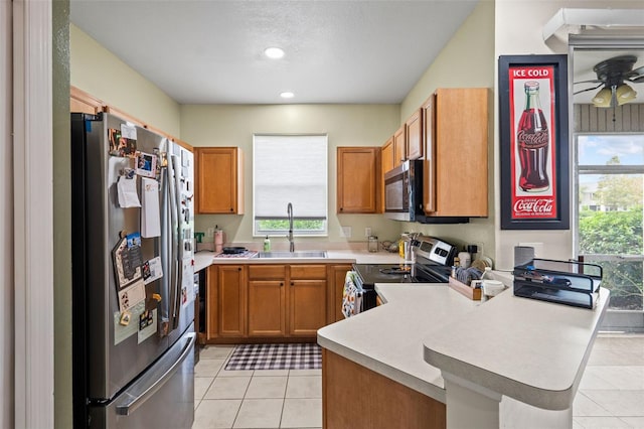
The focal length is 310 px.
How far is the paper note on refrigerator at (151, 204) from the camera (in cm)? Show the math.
Endpoints: (150, 178), (150, 238)
Physical size ~ 28.0 cm
Size in the image = 238 - 178 = 60 px
Depth = focal length * physical size / size in the image = 310 * 28.0 / 60 = 144.7 cm
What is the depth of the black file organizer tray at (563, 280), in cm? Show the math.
Endpoints: (512, 272), (600, 287)
Physical size ~ 33.7 cm
Size in the image = sqrt((600 - 512)**2 + (287 - 272)**2) = 89 px
Depth = focal length * physical size / size in the image = 310 * 33.7 / 89 = 117.4 cm
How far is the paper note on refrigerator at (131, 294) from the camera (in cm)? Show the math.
Endpoints: (118, 303), (145, 288)
Physical size ~ 12.9 cm
Size in the image = sqrt((145 - 118)**2 + (303 - 288)**2) = 31 px
Depth = focal length * physical size / size in the image = 310 * 12.9 / 31 = 129.0 cm
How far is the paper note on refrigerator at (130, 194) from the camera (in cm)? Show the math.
Endpoints: (124, 176), (124, 208)
Physical size ~ 13.7 cm
Size in the image = 208 - 176 = 32 px
Depth = focal length * physical size / size in the image = 310 * 13.7 / 32 = 132.7 cm
